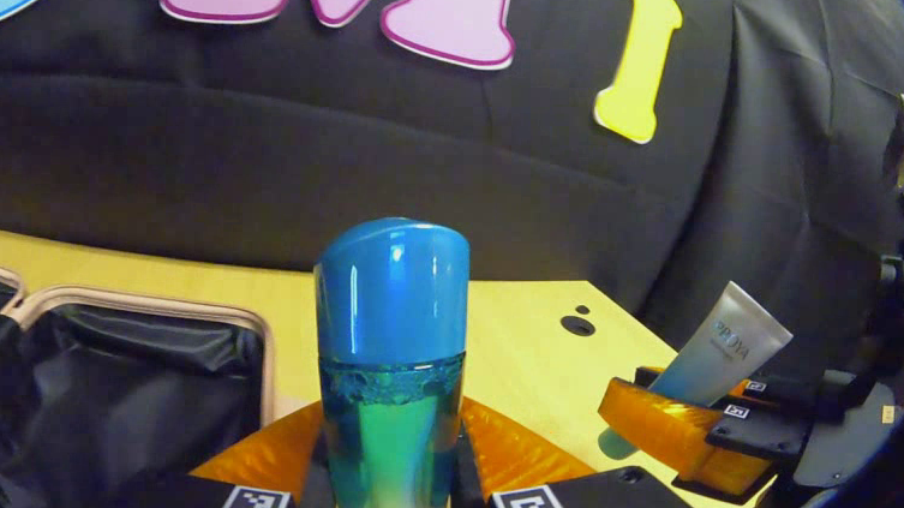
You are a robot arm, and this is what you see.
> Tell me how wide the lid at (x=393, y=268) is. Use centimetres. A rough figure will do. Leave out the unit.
4
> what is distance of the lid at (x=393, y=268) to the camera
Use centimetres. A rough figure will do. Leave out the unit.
9
